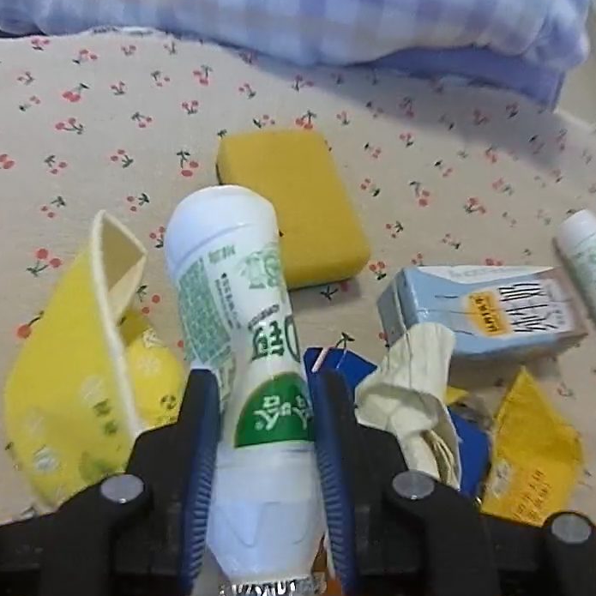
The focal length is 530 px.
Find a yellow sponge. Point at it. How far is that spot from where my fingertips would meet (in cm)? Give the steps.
Where the fingertips would meet: at (265, 395), depth ≈ 13.1 cm
Yellow sponge: at (291, 205), depth ≈ 26.1 cm
Ahead = object depth - fingertip depth = 26.1 - 13.1 = 13.0 cm
Right of the fingertips ≈ 1.3 cm
Down from the fingertips ≈ -6.0 cm
Distance = sqrt(ahead^2 + right^2 + down^2) = sqrt(13.0^2 + 1.3^2 + (-6.0)^2) = 14.4 cm
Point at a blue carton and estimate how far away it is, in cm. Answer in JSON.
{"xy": [484, 312], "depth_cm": 25.7}
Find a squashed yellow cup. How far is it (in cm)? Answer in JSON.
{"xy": [89, 368], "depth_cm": 16.8}
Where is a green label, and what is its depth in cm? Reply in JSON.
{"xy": [235, 299], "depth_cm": 12.8}
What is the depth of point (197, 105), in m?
0.324
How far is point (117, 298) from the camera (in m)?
0.196
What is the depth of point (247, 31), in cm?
34.5
